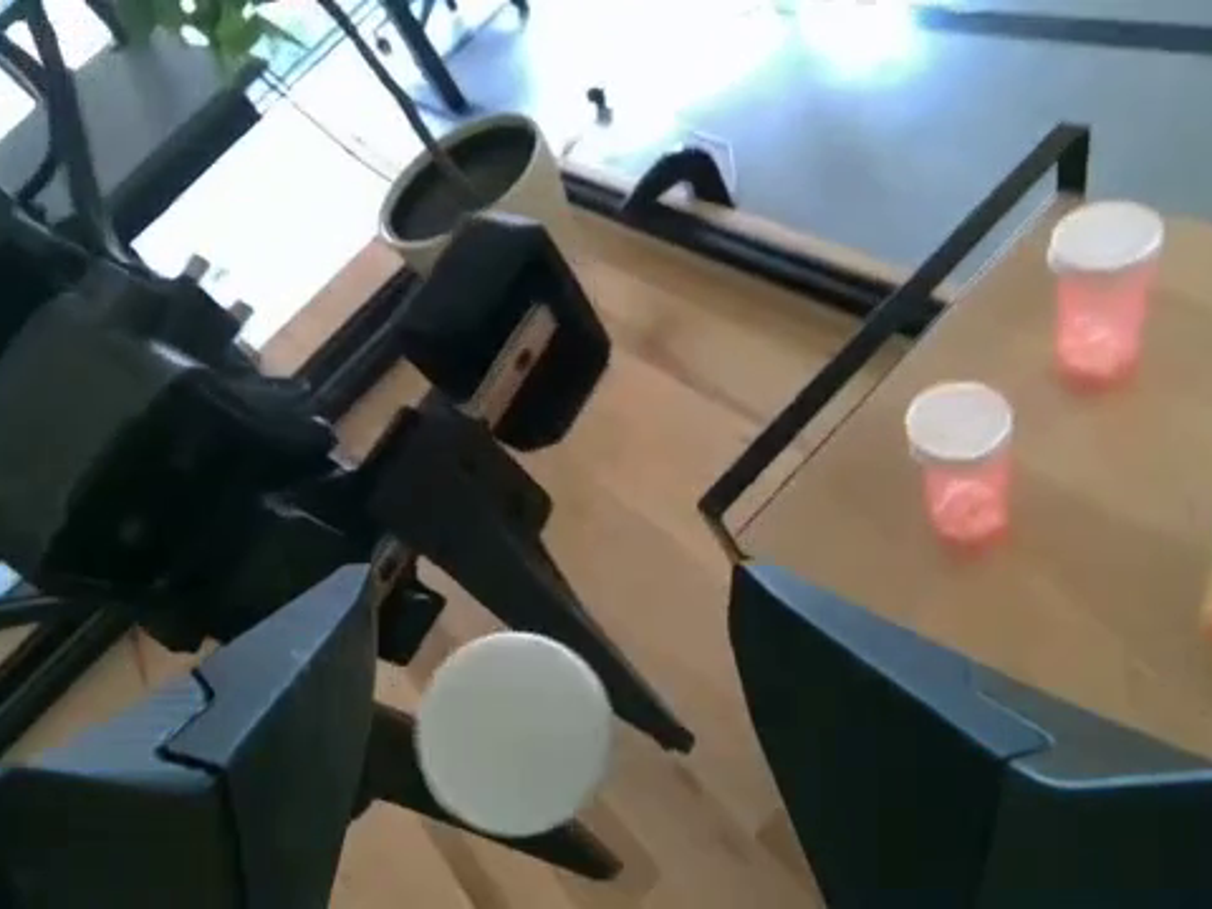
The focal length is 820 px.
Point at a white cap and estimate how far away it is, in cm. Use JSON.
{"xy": [513, 718], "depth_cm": 10.0}
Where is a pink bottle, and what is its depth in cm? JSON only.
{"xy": [1109, 236], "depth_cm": 23.8}
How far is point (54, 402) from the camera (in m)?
0.19
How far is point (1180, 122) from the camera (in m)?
1.48
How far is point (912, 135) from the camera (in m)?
1.78
